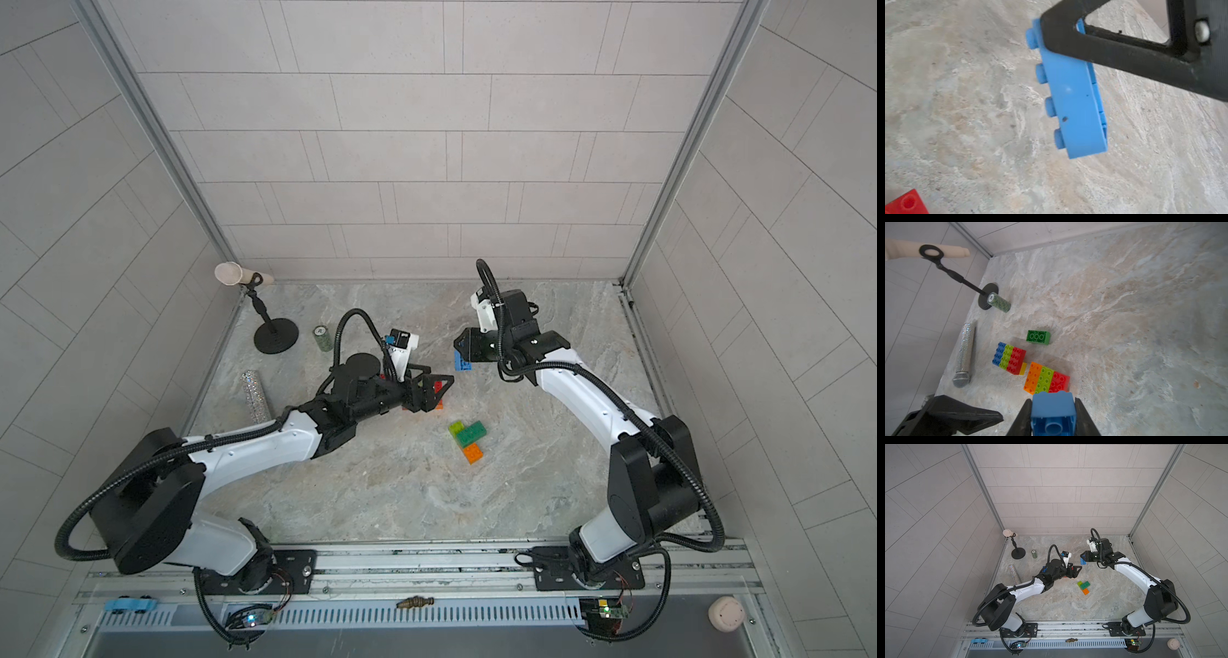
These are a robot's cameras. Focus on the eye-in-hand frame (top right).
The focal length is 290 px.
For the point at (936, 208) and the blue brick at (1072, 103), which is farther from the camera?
Looks like the point at (936, 208).

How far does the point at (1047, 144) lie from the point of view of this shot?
Maybe 32.5 centimeters.

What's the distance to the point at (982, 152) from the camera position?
The point at (982, 152) sits about 29.3 centimeters away.

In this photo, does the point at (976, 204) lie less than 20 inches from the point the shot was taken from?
yep

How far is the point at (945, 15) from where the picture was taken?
Looks like 35.1 centimeters.

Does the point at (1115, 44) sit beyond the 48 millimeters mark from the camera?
yep

